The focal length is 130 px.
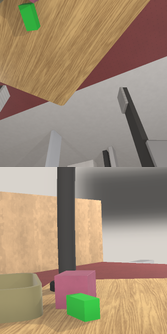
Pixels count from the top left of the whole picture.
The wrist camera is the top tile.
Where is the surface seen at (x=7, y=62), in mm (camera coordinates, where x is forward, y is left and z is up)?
(439, 250, 71)

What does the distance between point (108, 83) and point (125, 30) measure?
104.0 centimetres

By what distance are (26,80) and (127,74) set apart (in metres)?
1.07

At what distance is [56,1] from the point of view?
0.33 metres

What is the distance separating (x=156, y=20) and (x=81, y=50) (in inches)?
9.03

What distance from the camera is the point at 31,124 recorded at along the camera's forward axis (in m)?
1.81

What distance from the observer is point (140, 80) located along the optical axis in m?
1.40

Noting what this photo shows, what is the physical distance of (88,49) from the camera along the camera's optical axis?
16.48 inches

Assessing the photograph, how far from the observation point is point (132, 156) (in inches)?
98.98

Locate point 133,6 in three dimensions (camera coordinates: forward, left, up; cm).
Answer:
(34.4, -13.4, 20.5)

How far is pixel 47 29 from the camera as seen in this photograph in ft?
1.23

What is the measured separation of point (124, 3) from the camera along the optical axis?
339mm

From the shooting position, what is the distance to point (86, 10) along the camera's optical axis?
1.138 ft

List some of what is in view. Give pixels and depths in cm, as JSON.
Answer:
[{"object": "block", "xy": [29, 16], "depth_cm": 32.1}]
